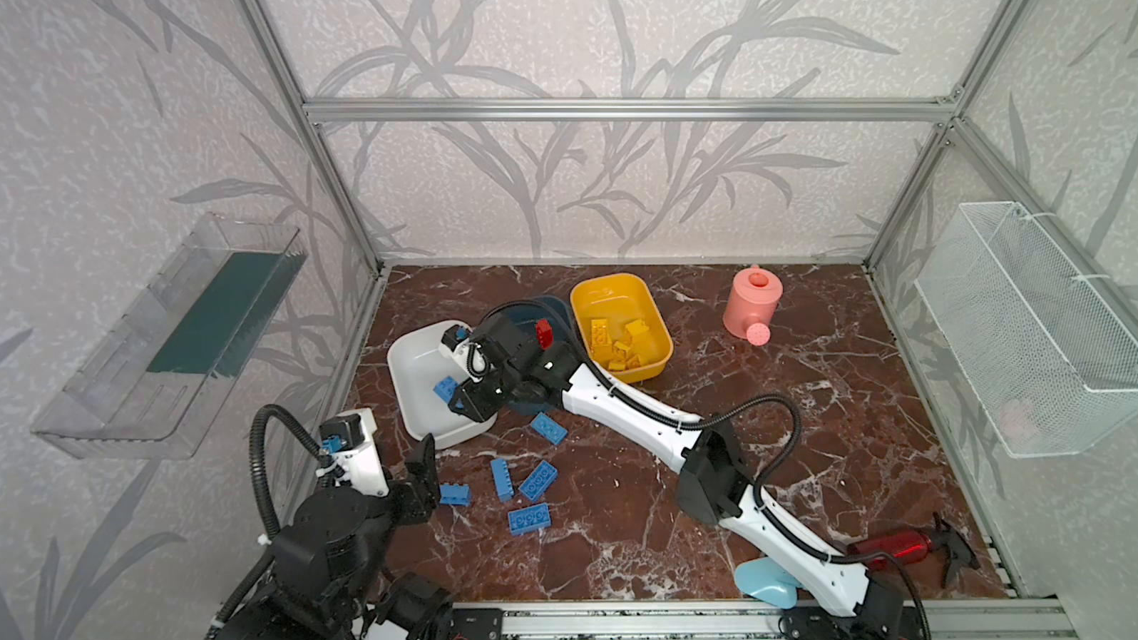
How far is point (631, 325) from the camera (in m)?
1.08
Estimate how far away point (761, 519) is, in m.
0.65
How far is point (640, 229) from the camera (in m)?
1.21
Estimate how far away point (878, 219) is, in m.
1.19
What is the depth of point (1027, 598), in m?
0.83
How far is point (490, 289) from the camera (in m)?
1.19
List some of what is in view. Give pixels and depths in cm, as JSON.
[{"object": "blue lego brick diagonal", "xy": [542, 476], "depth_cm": 88.6}, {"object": "blue lego brick upright", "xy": [500, 465], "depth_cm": 89.4}, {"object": "blue lego brick", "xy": [552, 428], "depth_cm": 95.9}, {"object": "blue lego brick", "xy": [531, 518], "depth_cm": 84.5}, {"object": "pink toy watering can", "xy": [756, 291], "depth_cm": 102.2}, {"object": "white wire basket", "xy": [1044, 378], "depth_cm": 77.8}]
